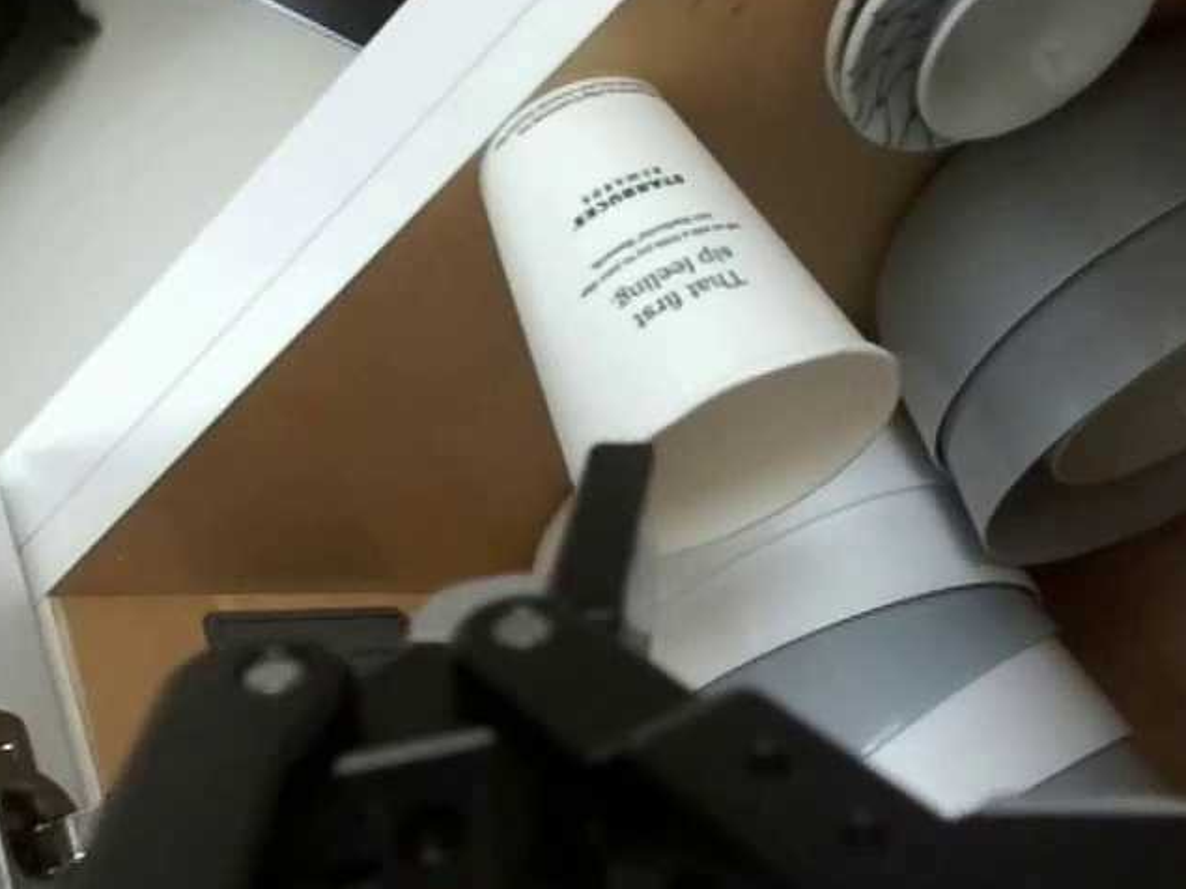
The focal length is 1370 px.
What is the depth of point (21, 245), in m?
1.098
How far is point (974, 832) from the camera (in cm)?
8.6
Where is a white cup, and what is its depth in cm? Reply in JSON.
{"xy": [703, 353], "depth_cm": 27.4}
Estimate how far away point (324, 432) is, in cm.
39.2
